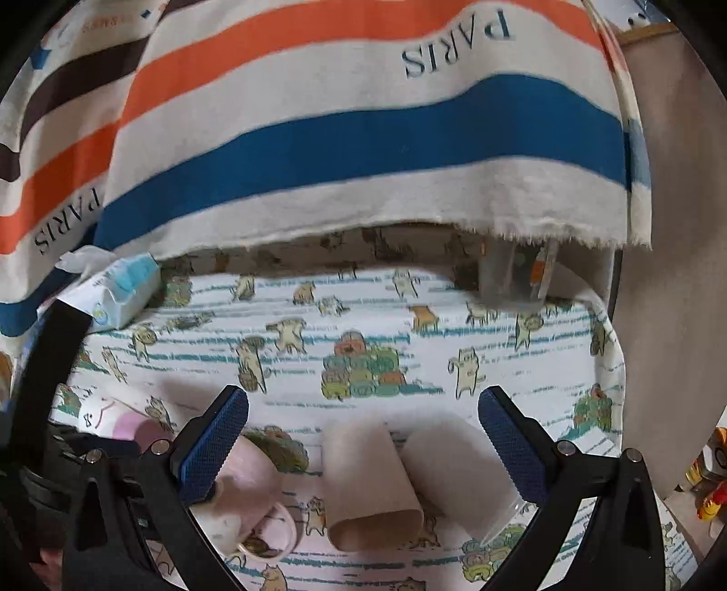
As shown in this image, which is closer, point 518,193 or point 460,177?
point 518,193

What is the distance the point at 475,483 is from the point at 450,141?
0.267 meters

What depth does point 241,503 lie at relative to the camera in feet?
0.498

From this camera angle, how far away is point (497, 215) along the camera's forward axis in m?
0.171

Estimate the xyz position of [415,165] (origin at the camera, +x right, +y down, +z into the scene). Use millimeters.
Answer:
(46, -125, 221)

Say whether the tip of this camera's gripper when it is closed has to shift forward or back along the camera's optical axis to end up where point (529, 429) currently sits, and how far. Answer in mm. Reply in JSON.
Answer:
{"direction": "back", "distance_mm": 57}

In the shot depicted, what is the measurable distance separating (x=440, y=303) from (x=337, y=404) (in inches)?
5.35

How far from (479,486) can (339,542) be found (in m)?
0.111

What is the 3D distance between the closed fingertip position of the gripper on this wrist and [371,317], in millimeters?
117

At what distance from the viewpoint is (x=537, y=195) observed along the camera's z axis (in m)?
0.144

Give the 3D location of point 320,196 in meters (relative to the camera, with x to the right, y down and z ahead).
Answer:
(-0.039, -0.098, 0.232)

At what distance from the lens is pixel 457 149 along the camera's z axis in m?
0.193

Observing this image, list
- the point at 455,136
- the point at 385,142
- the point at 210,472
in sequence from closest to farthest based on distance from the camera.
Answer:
the point at 210,472
the point at 455,136
the point at 385,142

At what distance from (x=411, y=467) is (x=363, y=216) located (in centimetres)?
22.2

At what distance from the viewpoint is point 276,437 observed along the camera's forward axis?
25.4cm

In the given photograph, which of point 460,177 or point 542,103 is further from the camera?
point 460,177

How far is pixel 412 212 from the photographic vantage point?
0.792ft

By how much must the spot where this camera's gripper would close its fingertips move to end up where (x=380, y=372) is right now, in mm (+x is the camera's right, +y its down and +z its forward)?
(13, 21, 112)

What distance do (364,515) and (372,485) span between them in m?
0.028

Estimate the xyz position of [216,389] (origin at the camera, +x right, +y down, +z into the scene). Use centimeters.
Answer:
(-14.4, 8.1, 23.9)

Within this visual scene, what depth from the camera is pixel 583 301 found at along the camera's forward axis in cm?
25.1

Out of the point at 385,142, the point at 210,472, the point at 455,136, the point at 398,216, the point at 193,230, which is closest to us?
the point at 210,472

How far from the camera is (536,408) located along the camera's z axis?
0.261 meters

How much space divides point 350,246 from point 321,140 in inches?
6.74

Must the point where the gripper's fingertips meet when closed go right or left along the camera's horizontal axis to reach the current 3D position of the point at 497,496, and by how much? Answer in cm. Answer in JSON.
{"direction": "right", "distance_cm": 8.9}

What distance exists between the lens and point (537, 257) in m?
0.207
